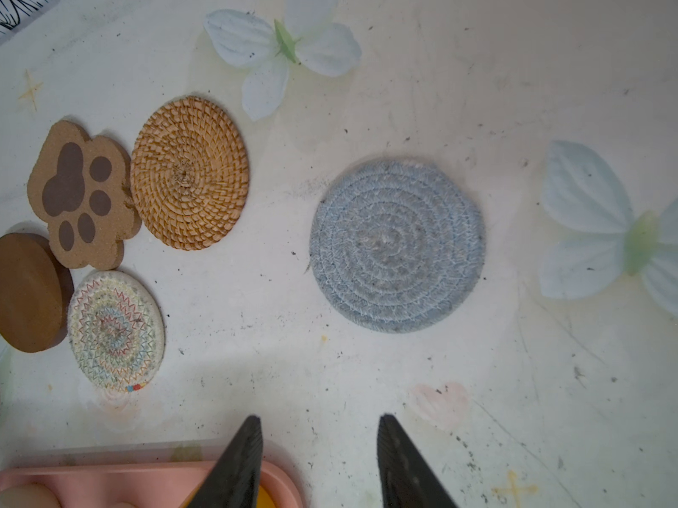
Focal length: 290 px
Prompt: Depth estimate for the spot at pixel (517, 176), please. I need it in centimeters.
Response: It's about 17.6cm away.

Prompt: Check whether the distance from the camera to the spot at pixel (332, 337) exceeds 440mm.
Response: No

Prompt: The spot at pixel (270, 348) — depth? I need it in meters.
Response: Its depth is about 0.212m.

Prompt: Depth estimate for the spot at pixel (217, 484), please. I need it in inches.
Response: Roughly 2.4in.

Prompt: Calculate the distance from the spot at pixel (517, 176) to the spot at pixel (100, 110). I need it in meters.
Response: Close to 0.322m.

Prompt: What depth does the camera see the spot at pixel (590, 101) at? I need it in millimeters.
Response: The spot at pixel (590, 101) sits about 168mm away.

